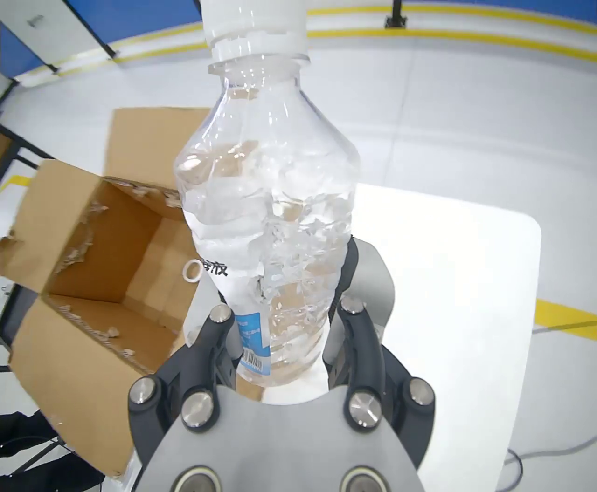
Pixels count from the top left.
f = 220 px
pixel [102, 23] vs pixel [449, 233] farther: pixel [102, 23]
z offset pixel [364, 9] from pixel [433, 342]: 117 cm
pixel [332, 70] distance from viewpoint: 144 cm
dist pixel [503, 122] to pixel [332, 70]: 106 cm
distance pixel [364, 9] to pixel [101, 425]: 247 cm
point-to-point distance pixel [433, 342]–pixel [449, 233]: 18 cm
